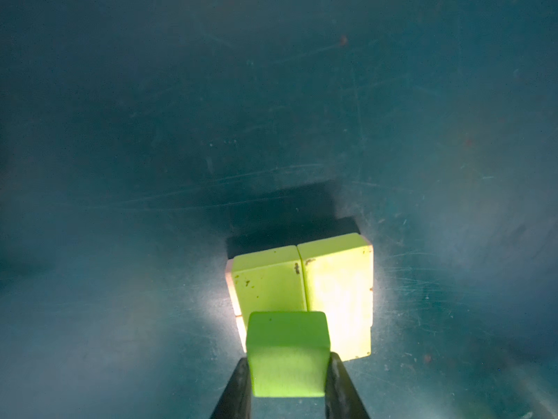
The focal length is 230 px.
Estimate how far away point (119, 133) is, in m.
0.104
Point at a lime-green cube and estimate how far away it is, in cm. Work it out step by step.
Location: (288, 336)
Opposite edges: (247, 354), (329, 354)
Span in the image = 329 − 247 = 82 px
Actual span ≈ 3.0 cm
Distance from the camera = focal length × actual span ÷ span in the image = 230 × 3.0 ÷ 82 = 8.4 cm
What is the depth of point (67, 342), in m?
0.136
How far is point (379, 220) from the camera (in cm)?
13.2
